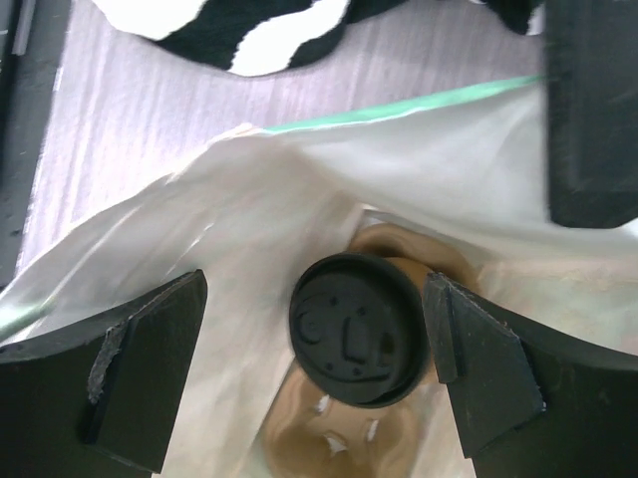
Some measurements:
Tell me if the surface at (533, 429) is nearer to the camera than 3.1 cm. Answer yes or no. No.
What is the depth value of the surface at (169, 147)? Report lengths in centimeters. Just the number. 31.1
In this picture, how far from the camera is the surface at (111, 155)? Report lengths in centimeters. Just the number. 30.7
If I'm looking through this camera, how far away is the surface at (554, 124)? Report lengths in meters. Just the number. 0.067
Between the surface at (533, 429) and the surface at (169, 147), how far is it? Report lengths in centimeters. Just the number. 30.6
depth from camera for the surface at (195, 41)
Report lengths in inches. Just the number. 11.2
